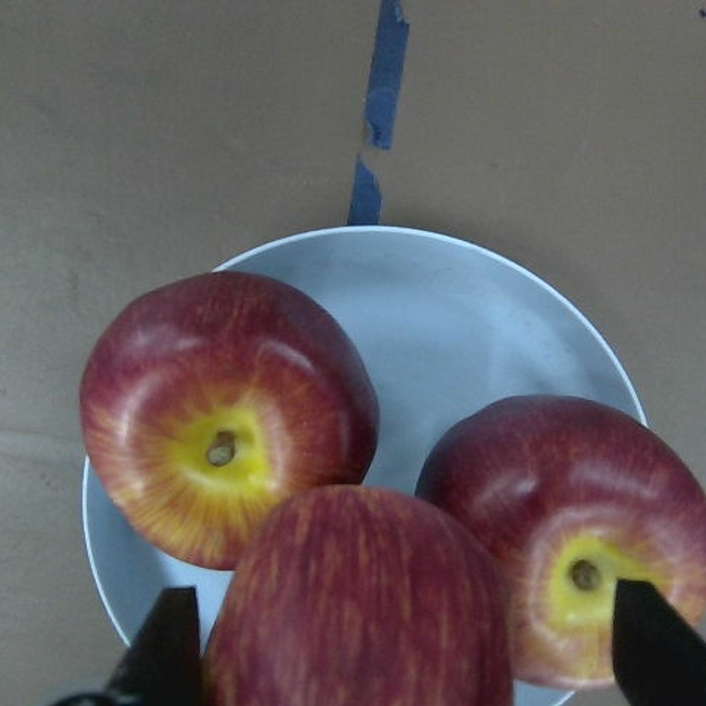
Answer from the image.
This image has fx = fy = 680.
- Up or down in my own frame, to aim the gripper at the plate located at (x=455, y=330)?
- Up
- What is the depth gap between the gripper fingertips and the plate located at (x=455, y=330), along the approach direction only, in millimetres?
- Around 65 millimetres
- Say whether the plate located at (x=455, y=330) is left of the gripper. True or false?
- False
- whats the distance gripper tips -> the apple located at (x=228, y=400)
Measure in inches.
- Around 2.5 inches
